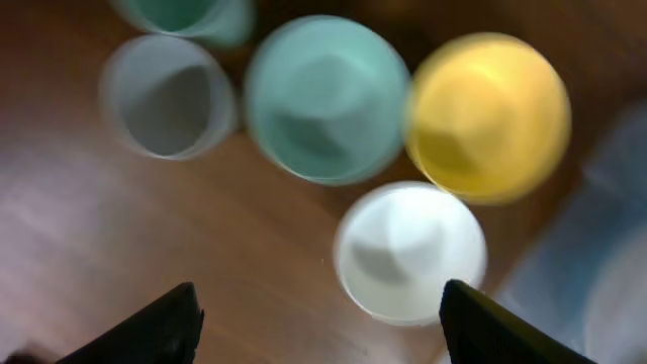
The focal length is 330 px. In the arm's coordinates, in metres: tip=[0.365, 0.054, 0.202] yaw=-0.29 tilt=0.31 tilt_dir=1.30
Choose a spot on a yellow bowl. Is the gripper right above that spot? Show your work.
Yellow bowl: pixel (488, 130)
Spot straight below the gripper: (325, 185)
Error right in the image ≈ 0.147 m
Error up in the image ≈ 0.051 m
Image right, in the arm's axes = (cos(yaw), sin(yaw)) = (cos(-0.29), sin(-0.29)) = (0.958, -0.286)
Image up, in the arm's axes = (-sin(yaw), cos(yaw)) = (0.286, 0.958)
Move = error right · image right + error up · image up = 0.147 · (0.958, -0.286) + 0.051 · (0.286, 0.958) = (0.155, 0.007) m
Goal = tip + move = (0.365, 0.054) + (0.155, 0.007) = (0.520, 0.061) m
Distance to move = √(0.155² + 0.007²) = 0.155 m
Lined up (within 0.02 m)? 0.155 ≥ 0.02, so no
